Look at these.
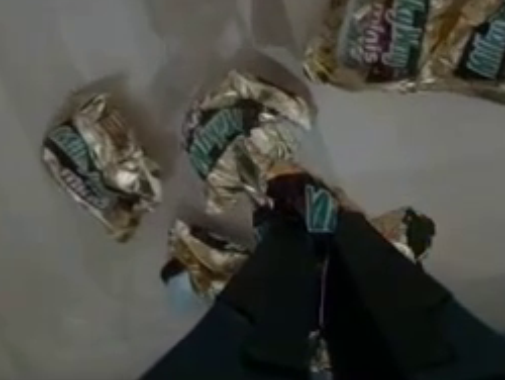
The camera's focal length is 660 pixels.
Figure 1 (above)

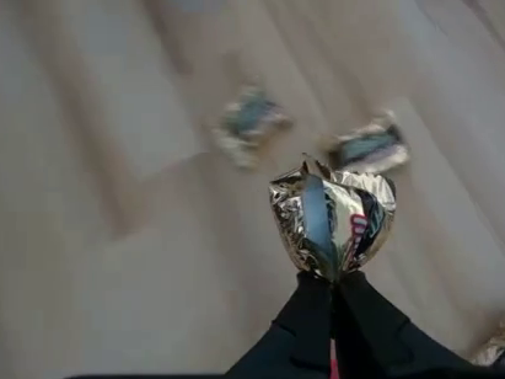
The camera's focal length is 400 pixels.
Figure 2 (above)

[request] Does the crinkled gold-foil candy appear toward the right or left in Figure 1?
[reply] left
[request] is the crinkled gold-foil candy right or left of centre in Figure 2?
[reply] right
